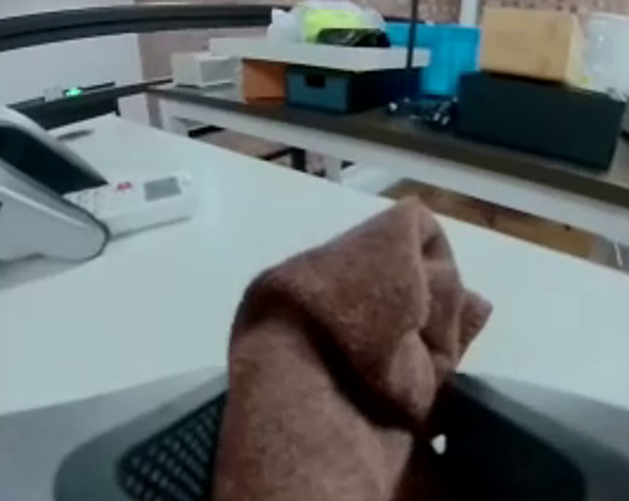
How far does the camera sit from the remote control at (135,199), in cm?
21.9cm
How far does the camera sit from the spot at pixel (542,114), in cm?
33.9cm
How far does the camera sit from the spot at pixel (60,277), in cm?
17.7cm
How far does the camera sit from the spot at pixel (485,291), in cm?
16.6cm
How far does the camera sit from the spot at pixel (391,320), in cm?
7.7cm
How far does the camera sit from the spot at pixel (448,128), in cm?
44.0cm
